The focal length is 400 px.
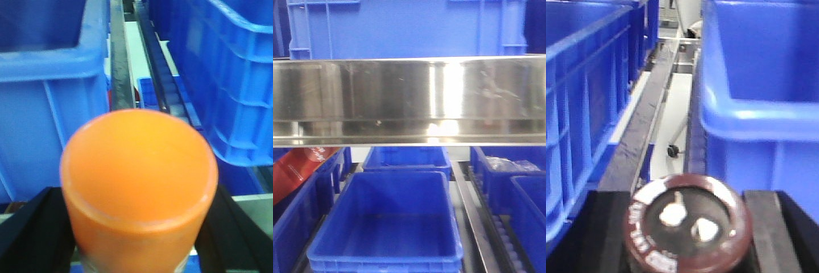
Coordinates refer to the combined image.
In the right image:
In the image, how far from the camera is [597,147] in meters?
0.49

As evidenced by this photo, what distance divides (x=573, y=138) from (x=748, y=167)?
21.6 cm

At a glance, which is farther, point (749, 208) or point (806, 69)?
point (806, 69)

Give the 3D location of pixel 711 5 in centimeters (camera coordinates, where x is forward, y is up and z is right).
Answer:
(58.5, 19.6, 4.4)

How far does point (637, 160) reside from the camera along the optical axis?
1.503ft

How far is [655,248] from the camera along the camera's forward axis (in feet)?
0.28

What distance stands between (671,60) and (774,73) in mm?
302

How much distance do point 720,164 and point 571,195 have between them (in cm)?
20.0

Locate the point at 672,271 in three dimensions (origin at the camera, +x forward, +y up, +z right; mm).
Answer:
(81, -26, -2)

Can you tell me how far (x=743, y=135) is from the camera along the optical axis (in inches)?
8.33

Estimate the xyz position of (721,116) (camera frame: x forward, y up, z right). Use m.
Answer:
(0.210, 0.011, 0.021)

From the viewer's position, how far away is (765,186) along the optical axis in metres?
0.25

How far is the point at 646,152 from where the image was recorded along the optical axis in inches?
18.92

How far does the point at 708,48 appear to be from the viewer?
0.33 meters

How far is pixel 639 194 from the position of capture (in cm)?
9.7

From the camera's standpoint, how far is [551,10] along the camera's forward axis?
629 mm

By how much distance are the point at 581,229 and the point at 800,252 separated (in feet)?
0.16

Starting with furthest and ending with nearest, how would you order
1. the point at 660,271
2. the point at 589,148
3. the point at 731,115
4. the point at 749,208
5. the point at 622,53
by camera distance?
the point at 622,53, the point at 589,148, the point at 731,115, the point at 749,208, the point at 660,271

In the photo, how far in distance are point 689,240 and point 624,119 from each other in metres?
0.56

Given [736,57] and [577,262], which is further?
[736,57]

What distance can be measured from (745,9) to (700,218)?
56.3cm

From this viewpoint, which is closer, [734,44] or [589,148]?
[589,148]

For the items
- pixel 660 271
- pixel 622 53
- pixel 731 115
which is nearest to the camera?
pixel 660 271
